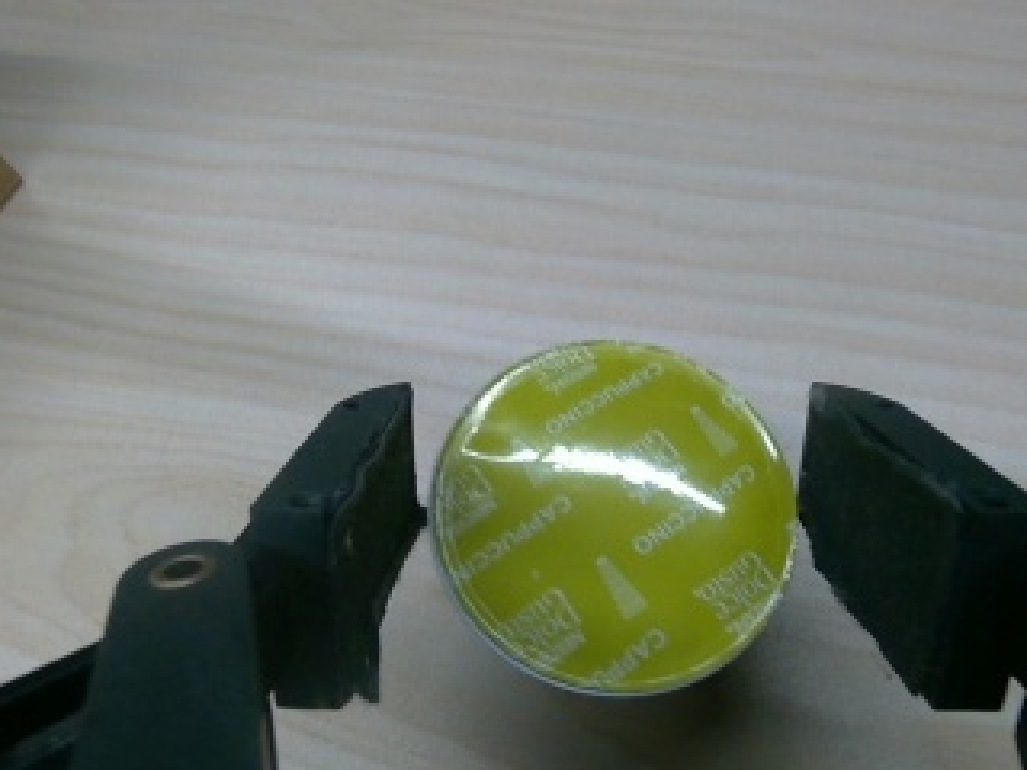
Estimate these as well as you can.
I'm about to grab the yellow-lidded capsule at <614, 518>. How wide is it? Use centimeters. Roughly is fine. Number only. 4
